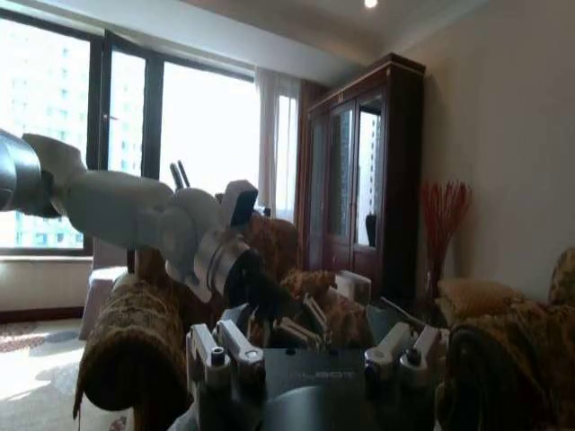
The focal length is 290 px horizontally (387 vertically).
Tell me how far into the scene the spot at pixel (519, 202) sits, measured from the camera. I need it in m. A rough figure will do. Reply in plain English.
Roughly 1.9m from the viewpoint.
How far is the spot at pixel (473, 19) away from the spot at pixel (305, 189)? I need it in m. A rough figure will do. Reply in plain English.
2.2m or so.
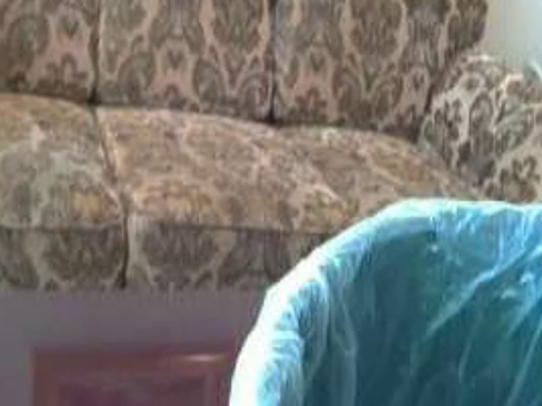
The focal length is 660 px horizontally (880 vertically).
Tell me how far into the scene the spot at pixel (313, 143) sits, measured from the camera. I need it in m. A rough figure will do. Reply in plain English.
Roughly 1.9m from the viewpoint.
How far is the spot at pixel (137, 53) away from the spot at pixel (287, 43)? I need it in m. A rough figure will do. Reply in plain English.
0.4m or so.
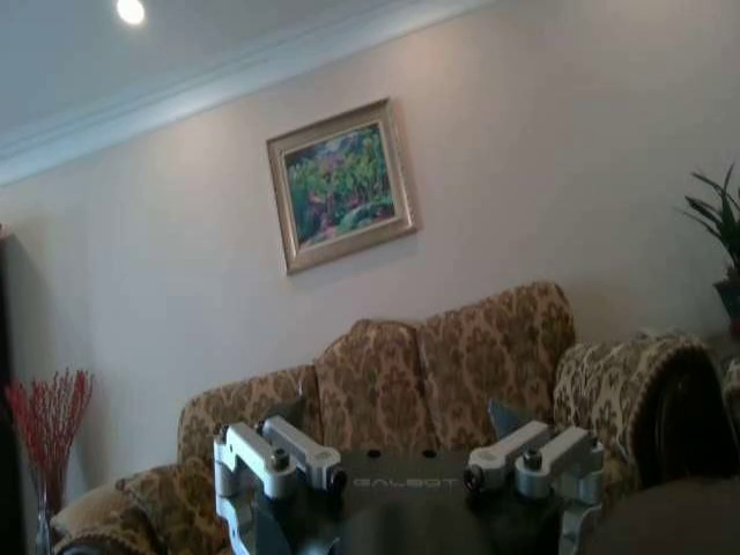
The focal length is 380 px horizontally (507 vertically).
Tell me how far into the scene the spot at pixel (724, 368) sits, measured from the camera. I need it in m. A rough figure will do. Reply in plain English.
Roughly 1.1m from the viewpoint.
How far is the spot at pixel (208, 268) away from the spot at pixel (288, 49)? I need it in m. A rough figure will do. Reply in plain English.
1.1m or so.
